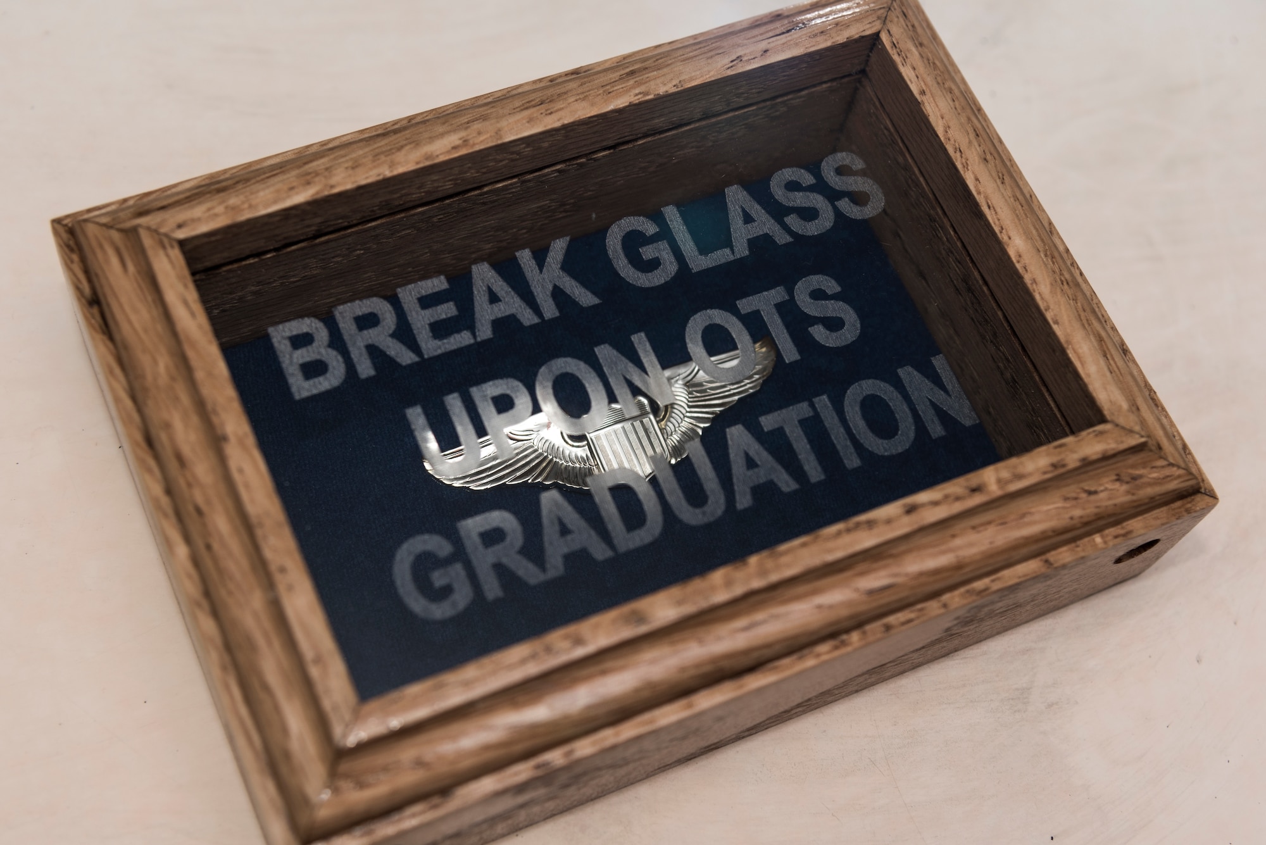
The distance between the lens and the frame side panel seen at x=740, y=633 is 32.6 centimeters.
From where the picture was taken, the silver pilot wings badge is about 35.3 centimeters away.
The camera sees the spot at x=257, y=524 at a depth of 32.5 centimeters.
The additional distance from the camera to the spot at x=290, y=83, beyond the spot at x=401, y=222, is 6.5 centimeters.
The estimated depth of the spot at x=633, y=532 from the camera is 34.4 centimeters.
